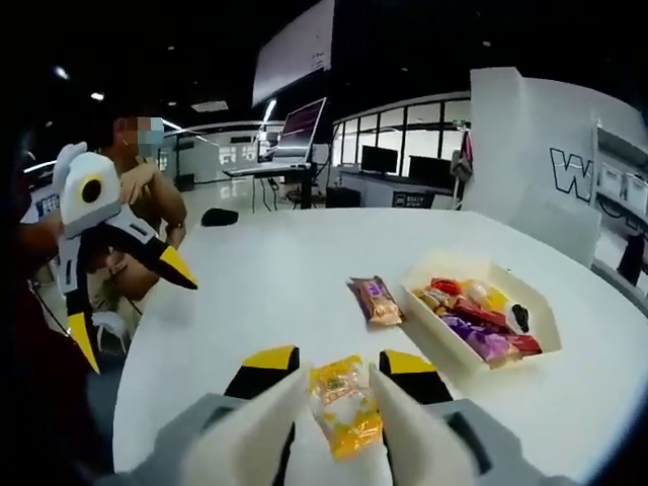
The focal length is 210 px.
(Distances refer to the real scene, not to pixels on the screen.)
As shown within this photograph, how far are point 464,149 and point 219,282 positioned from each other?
2640 millimetres

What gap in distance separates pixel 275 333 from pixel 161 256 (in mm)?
135

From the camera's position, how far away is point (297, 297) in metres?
0.24

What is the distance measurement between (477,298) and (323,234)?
31.0 cm

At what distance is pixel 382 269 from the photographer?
1.017ft

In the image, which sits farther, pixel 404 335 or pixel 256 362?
pixel 404 335

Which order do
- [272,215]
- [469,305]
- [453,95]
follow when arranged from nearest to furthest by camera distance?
[469,305] → [272,215] → [453,95]

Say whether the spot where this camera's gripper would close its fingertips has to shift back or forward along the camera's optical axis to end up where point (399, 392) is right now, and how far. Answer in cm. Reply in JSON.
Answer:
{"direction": "back", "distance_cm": 6.1}

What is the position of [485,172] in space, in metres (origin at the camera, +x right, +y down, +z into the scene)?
(1.677, -0.900, 1.836)

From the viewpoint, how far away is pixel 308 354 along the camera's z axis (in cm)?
16.3

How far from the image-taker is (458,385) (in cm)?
13.0

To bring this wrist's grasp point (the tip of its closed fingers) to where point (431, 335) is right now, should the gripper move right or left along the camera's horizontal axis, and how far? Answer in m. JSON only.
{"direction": "right", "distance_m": 0.083}

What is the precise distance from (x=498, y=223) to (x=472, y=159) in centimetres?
171.7

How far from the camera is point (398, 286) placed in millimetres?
271

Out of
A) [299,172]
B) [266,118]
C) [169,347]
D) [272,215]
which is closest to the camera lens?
[169,347]

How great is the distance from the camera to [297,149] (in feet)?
2.25

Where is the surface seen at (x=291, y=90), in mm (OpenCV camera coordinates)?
(-165, -596, 604)

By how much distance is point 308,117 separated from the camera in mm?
643

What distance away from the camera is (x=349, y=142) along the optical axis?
16.230 feet

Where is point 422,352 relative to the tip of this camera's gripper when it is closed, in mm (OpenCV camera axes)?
(68, 36, 40)

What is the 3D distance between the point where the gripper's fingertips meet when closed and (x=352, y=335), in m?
0.06

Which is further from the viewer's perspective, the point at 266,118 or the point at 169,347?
the point at 266,118

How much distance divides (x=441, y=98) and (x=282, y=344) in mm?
3863

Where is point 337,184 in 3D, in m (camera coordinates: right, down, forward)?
(0.026, -0.963, 2.915)

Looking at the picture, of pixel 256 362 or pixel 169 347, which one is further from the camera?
pixel 169 347

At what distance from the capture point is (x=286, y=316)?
206 millimetres

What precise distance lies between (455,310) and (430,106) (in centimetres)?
402.0
